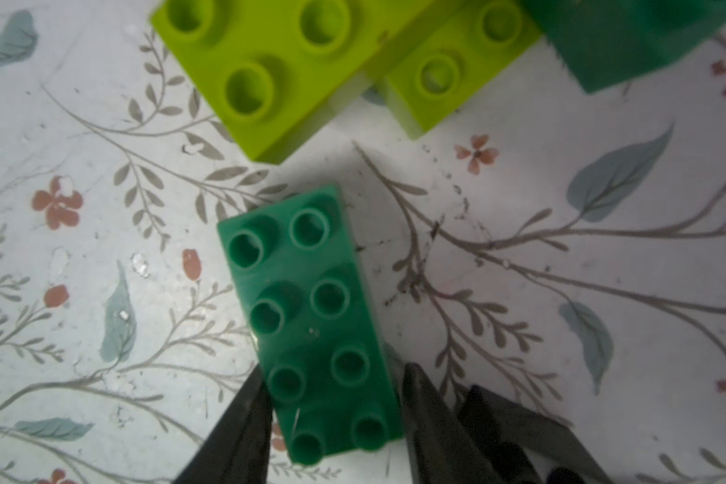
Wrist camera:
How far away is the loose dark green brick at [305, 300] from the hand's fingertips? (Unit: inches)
1.4 inches

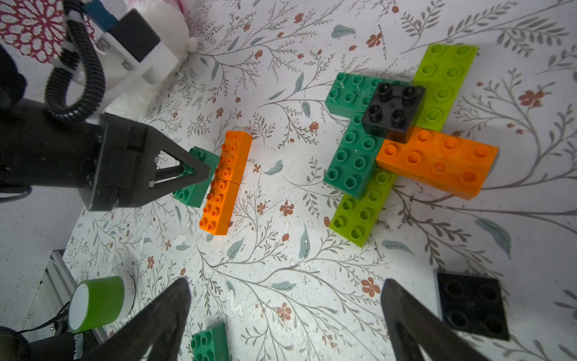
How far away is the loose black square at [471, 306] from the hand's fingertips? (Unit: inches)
5.0 inches

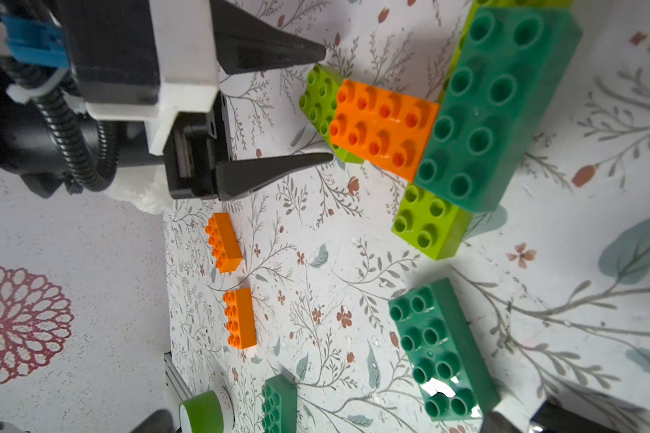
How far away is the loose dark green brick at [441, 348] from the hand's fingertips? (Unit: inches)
3.5 inches

